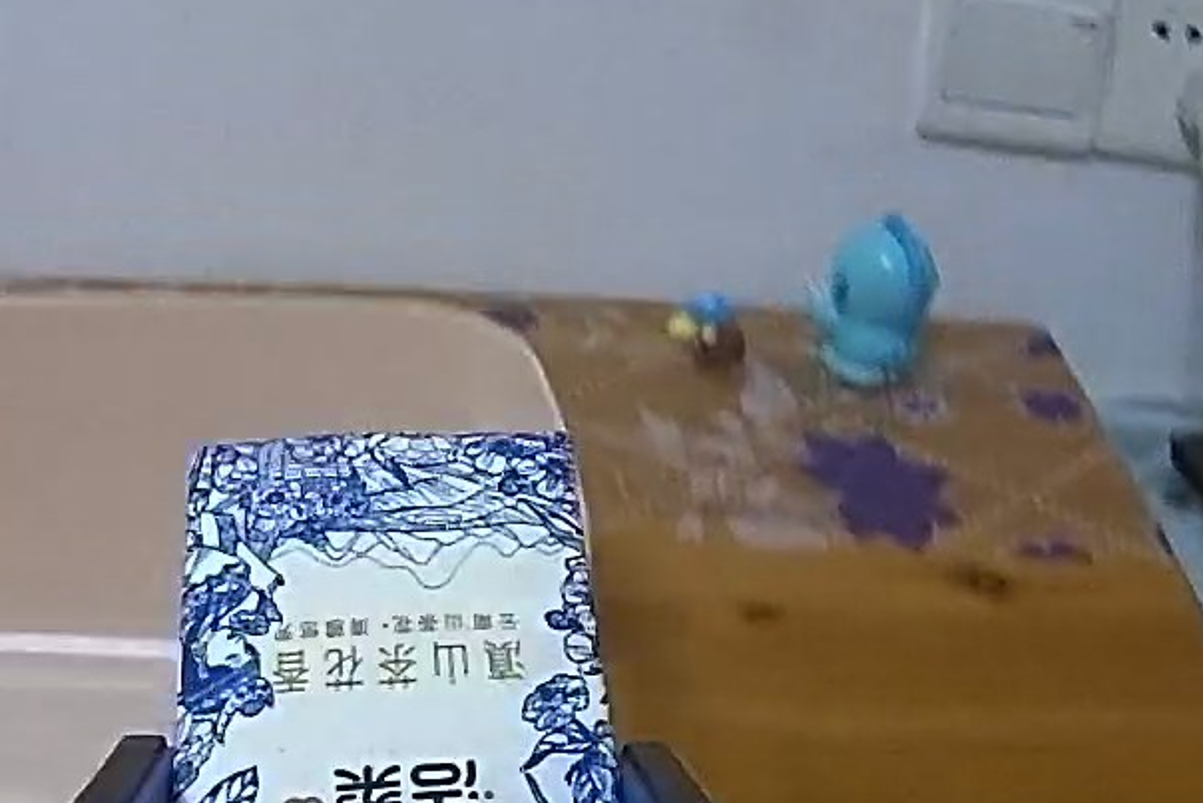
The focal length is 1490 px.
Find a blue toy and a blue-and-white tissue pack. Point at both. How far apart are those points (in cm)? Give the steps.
Blue toy: at (879, 299), depth ≈ 57.9 cm
Blue-and-white tissue pack: at (393, 668), depth ≈ 13.8 cm
Offset across the image ≈ 20.5 cm
Depth offset = 57.9 - 13.8 = 44.1 cm
Total distance = sqrt(offset across the image^2 + depth offset^2) = sqrt(20.5^2 + 44.1^2) = 48.6 cm
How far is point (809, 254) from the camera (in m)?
0.654
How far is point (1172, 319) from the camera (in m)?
0.654
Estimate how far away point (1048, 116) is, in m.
0.608
